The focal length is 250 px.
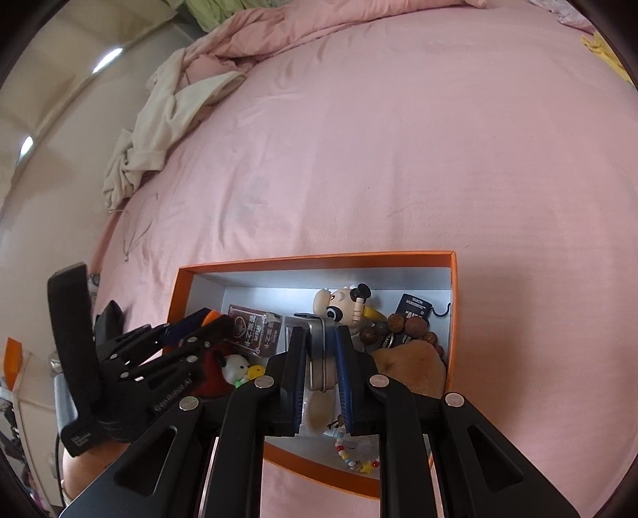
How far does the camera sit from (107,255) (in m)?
0.662

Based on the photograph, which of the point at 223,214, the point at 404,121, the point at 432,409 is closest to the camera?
the point at 432,409

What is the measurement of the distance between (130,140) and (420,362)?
3.578 feet

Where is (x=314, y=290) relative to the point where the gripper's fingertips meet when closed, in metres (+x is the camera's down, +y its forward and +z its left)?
(-0.020, 0.078, 0.004)

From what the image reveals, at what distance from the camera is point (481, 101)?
0.179 m

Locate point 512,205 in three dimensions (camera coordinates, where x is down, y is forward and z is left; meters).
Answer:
(-0.051, 0.142, -0.151)

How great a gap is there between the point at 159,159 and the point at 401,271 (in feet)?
2.831

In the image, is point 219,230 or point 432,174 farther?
point 219,230

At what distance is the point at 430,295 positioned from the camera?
0.156 m

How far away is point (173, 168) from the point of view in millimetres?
574

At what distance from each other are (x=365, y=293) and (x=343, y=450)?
10.2 centimetres

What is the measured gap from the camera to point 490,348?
0.125 meters

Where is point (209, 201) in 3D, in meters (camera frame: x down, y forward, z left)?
(-0.116, 0.368, 0.182)

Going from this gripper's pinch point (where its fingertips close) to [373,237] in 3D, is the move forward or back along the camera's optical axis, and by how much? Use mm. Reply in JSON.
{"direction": "forward", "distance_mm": 69}

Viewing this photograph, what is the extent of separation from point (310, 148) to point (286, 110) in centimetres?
15.7

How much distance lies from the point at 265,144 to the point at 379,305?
0.311 m

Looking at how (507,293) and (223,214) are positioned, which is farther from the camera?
(223,214)

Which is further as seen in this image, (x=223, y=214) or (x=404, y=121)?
(x=223, y=214)

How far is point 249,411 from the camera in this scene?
0.206 feet

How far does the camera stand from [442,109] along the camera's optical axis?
0.666 ft

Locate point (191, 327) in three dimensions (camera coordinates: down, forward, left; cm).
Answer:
(4.7, 18.3, 10.7)

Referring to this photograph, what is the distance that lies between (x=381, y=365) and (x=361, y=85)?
0.375m

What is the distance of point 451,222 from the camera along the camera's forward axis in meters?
0.167

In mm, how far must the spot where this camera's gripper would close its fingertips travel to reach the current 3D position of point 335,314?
31

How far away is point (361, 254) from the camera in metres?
0.126

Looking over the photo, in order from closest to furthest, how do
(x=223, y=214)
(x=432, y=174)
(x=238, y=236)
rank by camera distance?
(x=432, y=174) → (x=238, y=236) → (x=223, y=214)

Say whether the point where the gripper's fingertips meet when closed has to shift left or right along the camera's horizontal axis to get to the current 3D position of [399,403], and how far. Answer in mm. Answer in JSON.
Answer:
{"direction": "right", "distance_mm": 24}
